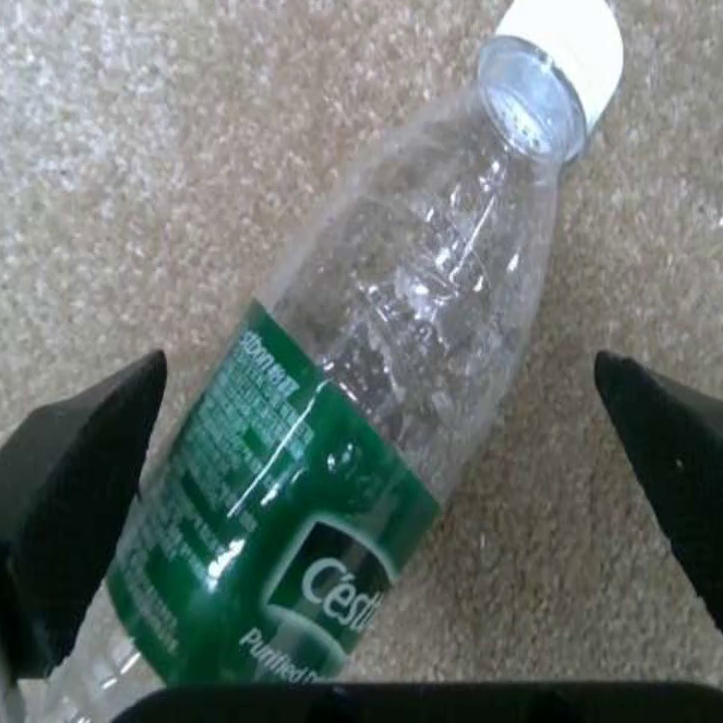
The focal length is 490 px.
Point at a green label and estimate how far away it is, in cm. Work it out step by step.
Location: (273, 530)
Edges: (163, 463), (383, 595)
Size in the image = √((383 − 163)² + (595 − 463)²) = 257 px
Physical size ≈ 5.1 cm
Depth = focal length × physical size / size in the image = 490 × 5.1 / 257 = 9.7 cm
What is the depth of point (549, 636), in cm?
15.6
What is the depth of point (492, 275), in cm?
11.5
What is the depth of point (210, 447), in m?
0.10
